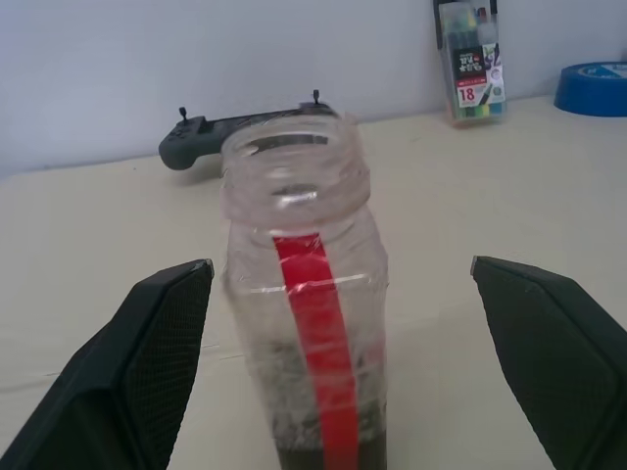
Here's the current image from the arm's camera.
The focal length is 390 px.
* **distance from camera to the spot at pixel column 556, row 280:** 7.5 cm
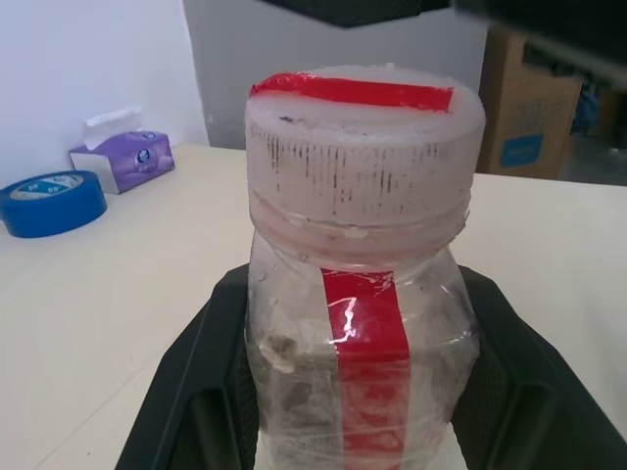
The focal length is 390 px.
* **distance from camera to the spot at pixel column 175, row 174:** 64.6 cm
